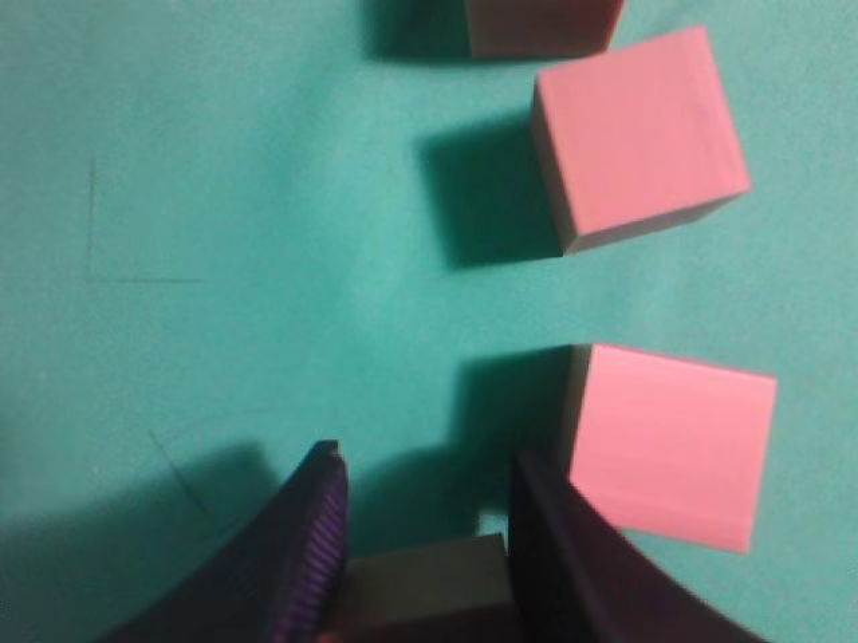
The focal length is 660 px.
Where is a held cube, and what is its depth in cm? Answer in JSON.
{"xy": [428, 592], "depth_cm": 10.1}
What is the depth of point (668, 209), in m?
0.12
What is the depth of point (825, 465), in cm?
13.6
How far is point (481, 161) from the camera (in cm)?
14.6
